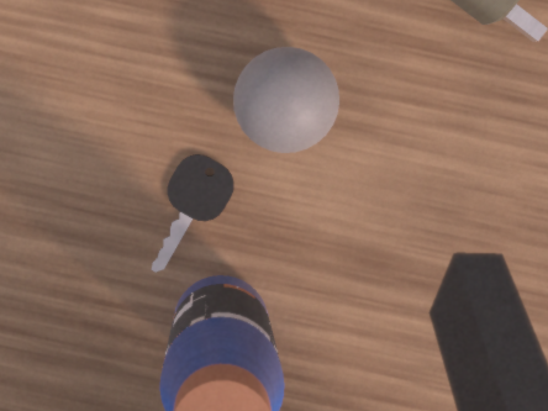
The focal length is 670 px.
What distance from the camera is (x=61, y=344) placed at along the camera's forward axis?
29.4 centimetres

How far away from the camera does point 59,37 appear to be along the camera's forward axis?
0.903 feet

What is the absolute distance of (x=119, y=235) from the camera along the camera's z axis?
28.9 cm

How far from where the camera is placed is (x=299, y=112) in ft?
0.81

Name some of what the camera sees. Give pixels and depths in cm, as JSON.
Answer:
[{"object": "bottle", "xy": [221, 378], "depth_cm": 19.8}, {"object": "key", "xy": [194, 199], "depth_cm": 28.7}, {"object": "ball", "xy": [286, 99], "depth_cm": 24.5}]

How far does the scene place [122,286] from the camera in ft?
0.96

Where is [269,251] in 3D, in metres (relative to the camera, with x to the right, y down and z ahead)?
(-0.002, 0.020, 0.296)

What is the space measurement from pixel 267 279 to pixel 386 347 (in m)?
0.06

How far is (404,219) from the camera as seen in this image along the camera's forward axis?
299 millimetres

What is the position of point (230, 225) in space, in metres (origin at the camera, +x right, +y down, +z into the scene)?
(-0.019, 0.009, 0.293)

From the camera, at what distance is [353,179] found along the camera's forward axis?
0.29 metres

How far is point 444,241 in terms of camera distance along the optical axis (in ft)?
0.99
